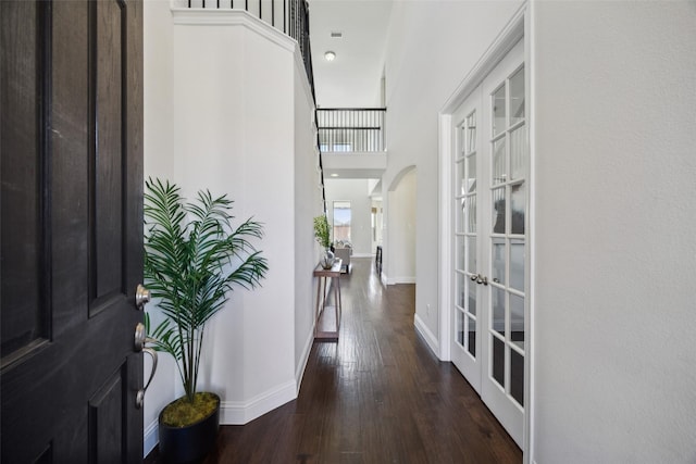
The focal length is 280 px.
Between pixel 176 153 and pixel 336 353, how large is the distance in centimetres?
235

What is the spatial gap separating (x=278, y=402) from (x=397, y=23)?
20.2 ft

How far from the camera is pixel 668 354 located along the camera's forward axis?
0.86 meters

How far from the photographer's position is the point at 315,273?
3189 millimetres

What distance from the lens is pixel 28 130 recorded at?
51 cm

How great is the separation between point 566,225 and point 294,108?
1.87 m

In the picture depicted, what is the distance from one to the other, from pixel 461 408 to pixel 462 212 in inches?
61.1

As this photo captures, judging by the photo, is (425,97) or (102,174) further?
(425,97)

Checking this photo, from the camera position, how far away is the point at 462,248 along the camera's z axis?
2.53 metres

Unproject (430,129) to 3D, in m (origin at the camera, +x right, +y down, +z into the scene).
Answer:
(0.92, -1.14, 3.15)

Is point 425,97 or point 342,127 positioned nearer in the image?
point 425,97

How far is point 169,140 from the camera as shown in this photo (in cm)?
185

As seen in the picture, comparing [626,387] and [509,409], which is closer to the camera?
[626,387]

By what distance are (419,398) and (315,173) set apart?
2.83m

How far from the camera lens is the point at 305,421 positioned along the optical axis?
1.95 m

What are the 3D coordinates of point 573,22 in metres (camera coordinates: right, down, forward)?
(0.95, -0.89, 1.19)

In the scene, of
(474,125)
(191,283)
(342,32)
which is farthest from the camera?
(342,32)

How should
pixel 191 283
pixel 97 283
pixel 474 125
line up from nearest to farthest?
pixel 97 283, pixel 191 283, pixel 474 125

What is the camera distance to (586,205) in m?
1.15

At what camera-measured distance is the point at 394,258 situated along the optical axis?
21.5 ft

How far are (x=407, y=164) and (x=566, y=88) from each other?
3.13 meters

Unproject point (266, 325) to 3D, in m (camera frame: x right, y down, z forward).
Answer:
(-0.58, 0.67, 2.03)

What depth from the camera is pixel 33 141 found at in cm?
52
